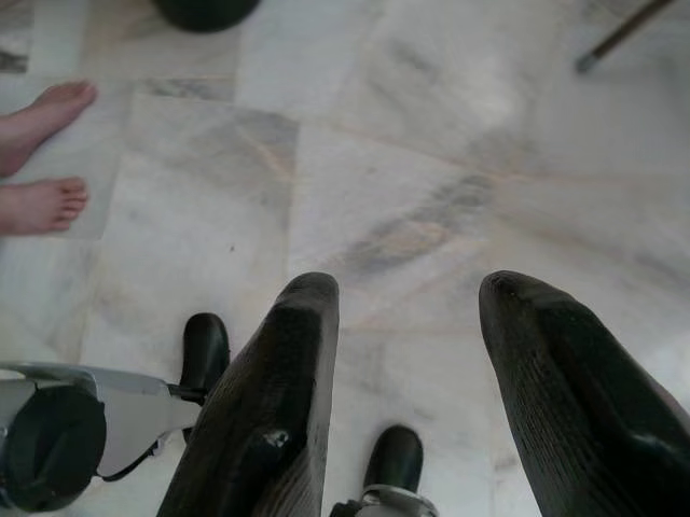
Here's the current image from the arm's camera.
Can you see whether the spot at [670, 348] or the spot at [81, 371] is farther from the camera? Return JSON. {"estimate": "spot at [670, 348]"}
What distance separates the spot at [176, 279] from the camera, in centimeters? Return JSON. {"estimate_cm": 70.2}
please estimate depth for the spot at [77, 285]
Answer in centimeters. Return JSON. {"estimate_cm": 71.6}
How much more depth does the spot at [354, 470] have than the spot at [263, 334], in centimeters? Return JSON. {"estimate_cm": 54.1}
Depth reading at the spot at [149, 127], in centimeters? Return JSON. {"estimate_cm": 78.2}
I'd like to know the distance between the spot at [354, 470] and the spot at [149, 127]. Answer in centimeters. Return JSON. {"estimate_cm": 66.1}
